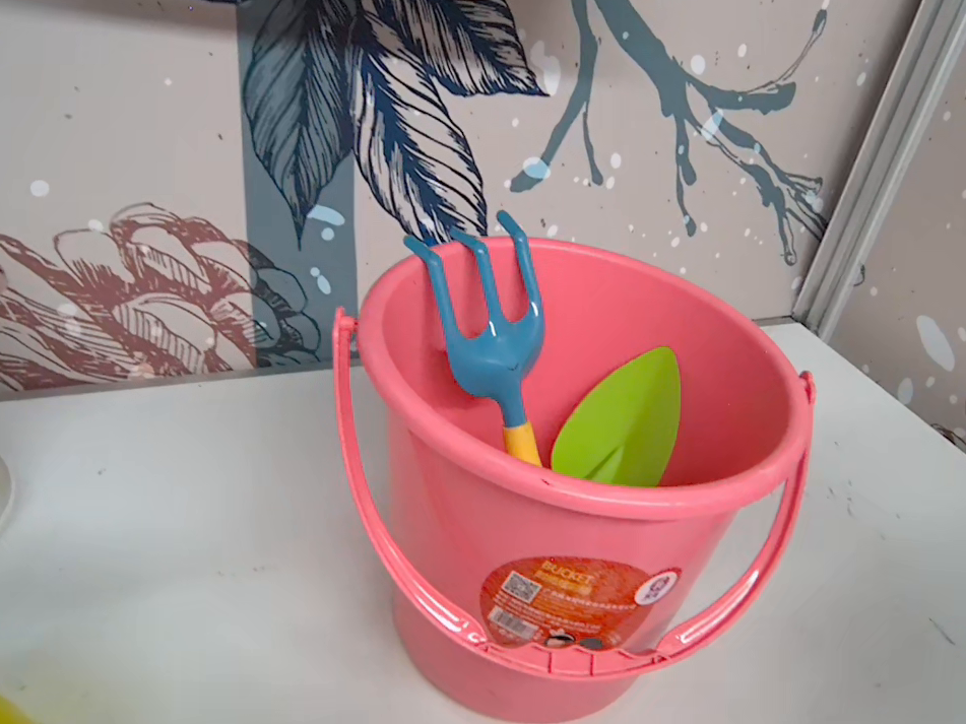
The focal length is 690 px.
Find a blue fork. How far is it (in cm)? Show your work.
Location: (493, 359)
Opposite edges: (449, 360), (543, 327)
Size in the image = sqrt((543 - 449)^2 + (360 - 327)^2) = 100 px
Physical size: about 5.4 cm
Distance = focal length * physical size / size in the image = 690 * 5.4 / 100 = 37.3 cm
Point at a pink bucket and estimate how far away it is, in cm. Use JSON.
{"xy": [506, 533], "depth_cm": 26.3}
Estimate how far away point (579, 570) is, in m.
0.269
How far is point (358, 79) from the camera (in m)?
0.525
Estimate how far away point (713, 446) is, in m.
0.359
